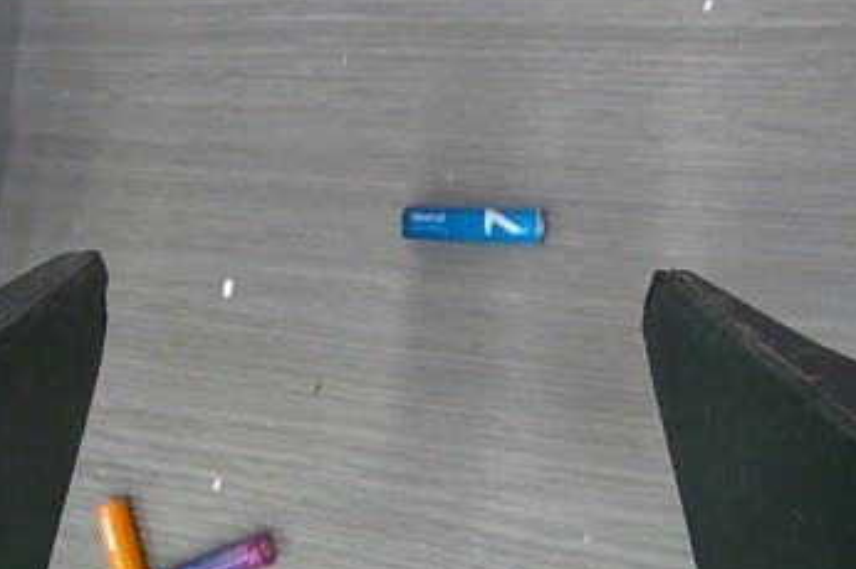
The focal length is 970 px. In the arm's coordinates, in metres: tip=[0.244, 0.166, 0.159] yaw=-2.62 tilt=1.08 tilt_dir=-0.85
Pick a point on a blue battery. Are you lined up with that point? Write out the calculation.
Blue battery: pixel (466, 223)
Where the gripper would land if lowered straight down: (545, 310)
Gap right in the picture: about -0.021 m
Gap up in the picture: about 0.025 m
Picture right, in the arm's axes = (cos(yaw), sin(yaw)) = (cos(-2.62), sin(-2.62)) = (-0.867, -0.498)
Picture up, in the arm's axes = (-sin(yaw), cos(yaw)) = (0.498, -0.867)
Move = gap right * picture right + gap up * picture up = -0.021 * (-0.867, -0.498) + 0.025 * (0.498, -0.867) = (0.031, -0.011) m
New position = tip + move = (0.244, 0.166) + (0.031, -0.011) = (0.275, 0.155) m
Distance to move = sqrt(0.031^2 + (-0.011)^2) = 0.033 m
Lined up (within 0.02 m)? 0.033 >= 0.02, so no
